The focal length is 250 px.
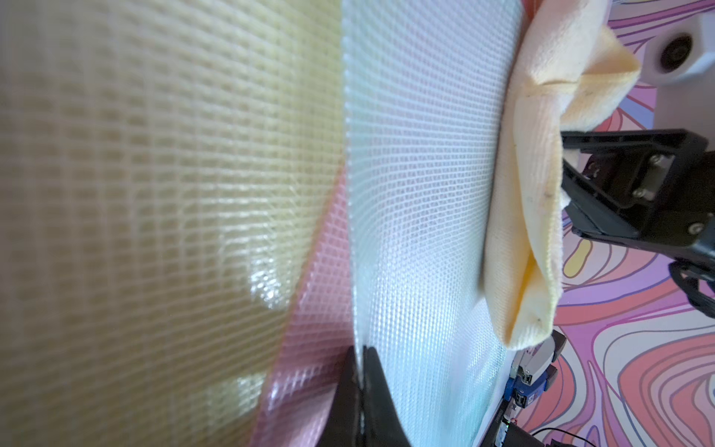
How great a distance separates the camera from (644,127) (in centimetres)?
49.2

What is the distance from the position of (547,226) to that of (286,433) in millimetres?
146

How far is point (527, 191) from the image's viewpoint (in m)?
0.14

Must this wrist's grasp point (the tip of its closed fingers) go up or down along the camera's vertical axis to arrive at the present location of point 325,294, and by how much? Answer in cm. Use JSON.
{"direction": "up", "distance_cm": 3.0}

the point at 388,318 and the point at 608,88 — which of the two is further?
the point at 608,88

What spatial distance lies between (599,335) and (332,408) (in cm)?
74.6

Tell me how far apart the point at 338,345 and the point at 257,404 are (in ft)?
0.09

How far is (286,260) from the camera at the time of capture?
2.48 inches

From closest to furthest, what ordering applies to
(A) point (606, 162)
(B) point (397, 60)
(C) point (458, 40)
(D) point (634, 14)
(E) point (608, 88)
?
(B) point (397, 60) → (C) point (458, 40) → (E) point (608, 88) → (A) point (606, 162) → (D) point (634, 14)

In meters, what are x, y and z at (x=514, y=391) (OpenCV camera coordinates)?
(0.275, 0.281, 0.438)

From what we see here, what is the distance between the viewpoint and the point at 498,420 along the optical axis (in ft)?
1.31

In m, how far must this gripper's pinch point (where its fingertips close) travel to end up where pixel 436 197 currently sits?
0.07

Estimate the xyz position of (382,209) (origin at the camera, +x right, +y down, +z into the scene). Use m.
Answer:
(0.008, -0.003, 0.083)

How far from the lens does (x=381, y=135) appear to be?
7.2 cm

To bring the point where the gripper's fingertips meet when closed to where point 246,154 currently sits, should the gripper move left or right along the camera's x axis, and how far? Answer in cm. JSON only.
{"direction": "left", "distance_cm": 2.2}

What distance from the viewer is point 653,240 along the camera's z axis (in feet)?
0.51

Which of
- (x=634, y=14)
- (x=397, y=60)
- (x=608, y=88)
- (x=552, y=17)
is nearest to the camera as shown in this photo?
(x=397, y=60)

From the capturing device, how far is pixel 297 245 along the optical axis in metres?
0.06

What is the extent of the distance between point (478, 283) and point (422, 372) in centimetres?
7.5

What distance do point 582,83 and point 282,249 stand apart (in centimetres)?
19.8

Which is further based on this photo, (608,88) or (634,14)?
(634,14)

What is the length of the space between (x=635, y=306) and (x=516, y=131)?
645 mm

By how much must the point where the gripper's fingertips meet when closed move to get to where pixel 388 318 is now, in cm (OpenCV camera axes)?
(1.2, -1.3, 0.7)

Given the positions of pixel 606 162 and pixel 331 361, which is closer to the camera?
pixel 331 361

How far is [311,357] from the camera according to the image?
3.03 inches

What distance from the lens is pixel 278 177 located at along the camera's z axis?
0.177ft

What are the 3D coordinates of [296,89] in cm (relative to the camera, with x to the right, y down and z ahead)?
(-1.2, -2.5, 5.1)
